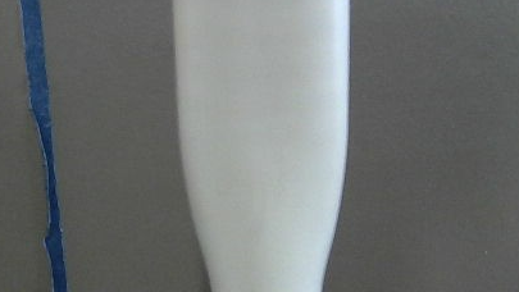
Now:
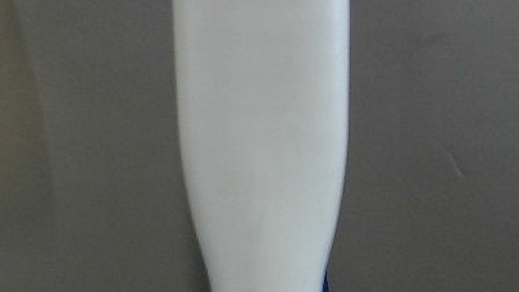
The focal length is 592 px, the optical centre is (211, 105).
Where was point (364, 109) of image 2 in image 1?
[108, 123]
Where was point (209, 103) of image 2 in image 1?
moved
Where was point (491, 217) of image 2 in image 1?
hidden
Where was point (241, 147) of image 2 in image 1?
moved
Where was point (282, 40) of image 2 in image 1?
moved
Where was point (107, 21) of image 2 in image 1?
out of view
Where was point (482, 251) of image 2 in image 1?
hidden
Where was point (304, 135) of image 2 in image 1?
moved
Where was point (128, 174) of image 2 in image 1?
out of view
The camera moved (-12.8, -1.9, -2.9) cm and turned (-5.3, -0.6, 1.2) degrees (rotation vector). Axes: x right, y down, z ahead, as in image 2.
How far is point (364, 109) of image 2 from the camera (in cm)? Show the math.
Same point in image 1: (108, 123)
Lens distortion: small
Corrected for the turn = (108, 123) rotated by (5.3, 0.6, -1.2) degrees = (114, 70)
Shift in x = 114 − 364 = -250 px
Pixels from centre = 114 − 211 = -97 px
Depth = (focal length × move right − pixels from centre × move ahead) ÷ shift = (592 × (-12.8) − (-97) × (-2.9)) ÷ (-250) = (-7577.6 − 281.3) ÷ (-250) = -7858.9 ÷ (-250) = 31.4 cm
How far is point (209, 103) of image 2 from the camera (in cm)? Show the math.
Same point in image 1: it moved, so can't triangulate
Depth by eye ≈ 10.9 cm
